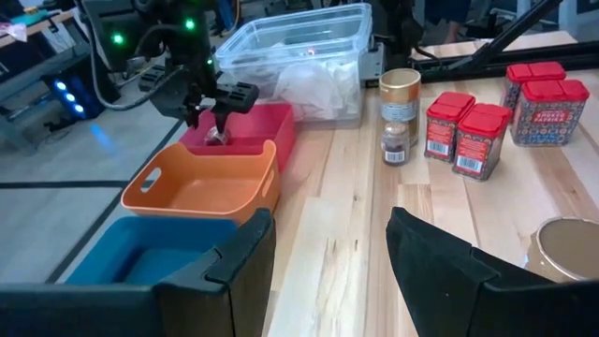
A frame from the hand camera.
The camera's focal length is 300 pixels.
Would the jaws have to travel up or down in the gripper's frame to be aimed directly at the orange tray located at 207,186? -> It's down.
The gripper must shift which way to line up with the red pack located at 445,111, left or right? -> Looks like right.
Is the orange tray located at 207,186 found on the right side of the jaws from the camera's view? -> no
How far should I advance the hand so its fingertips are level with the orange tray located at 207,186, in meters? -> Approximately 0.381 m.
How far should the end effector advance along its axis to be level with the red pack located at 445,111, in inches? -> 12.8 in from the fingertips.
